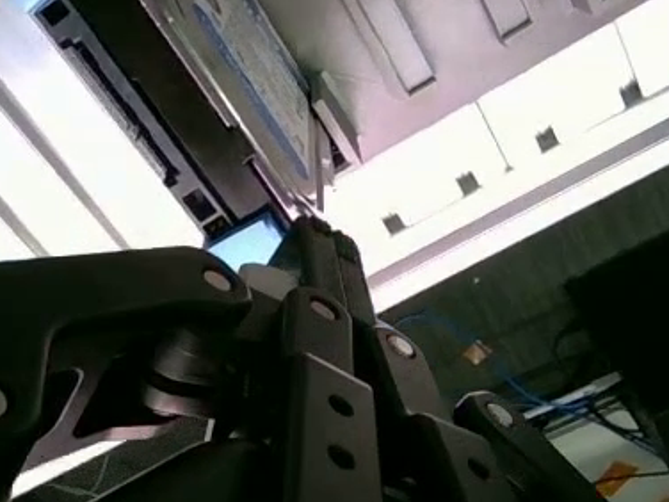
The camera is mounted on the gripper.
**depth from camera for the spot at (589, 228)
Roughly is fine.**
127cm

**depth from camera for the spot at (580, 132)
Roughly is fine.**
34cm

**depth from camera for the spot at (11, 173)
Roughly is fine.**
33cm

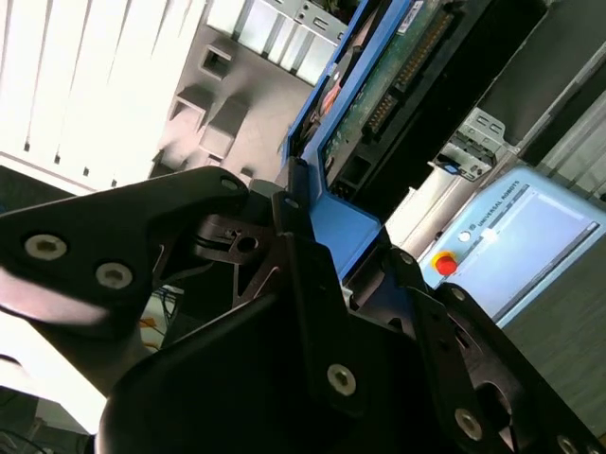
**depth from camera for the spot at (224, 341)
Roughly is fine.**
7cm

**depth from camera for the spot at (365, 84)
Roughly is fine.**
15cm

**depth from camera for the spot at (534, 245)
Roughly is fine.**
57cm

